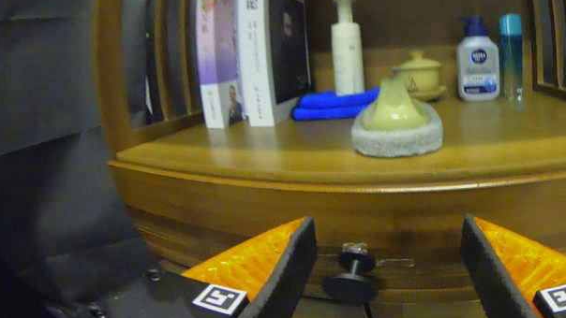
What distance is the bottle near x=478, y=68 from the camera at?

33.9 centimeters

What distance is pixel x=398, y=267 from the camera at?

20.3 centimeters

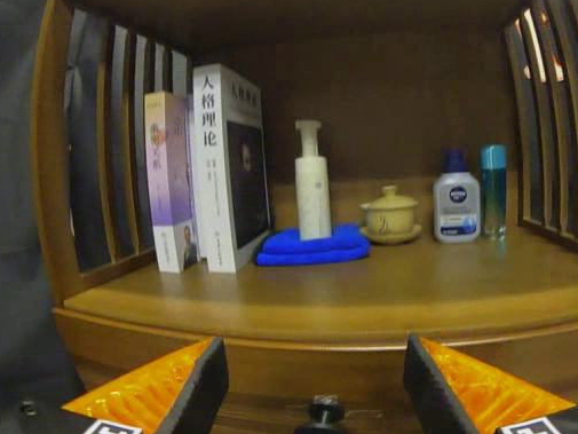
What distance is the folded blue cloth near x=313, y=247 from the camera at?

43.8 centimeters

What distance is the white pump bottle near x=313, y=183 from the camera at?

48.8 centimeters

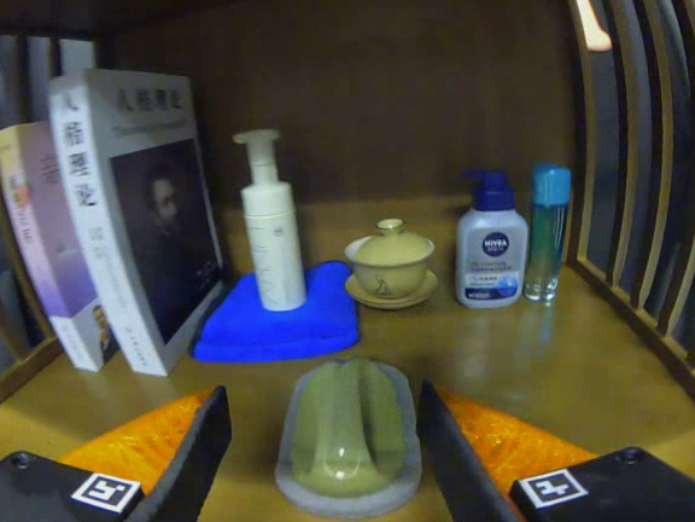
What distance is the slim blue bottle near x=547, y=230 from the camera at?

32.0 centimeters

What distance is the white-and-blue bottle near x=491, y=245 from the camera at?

32.1 centimeters

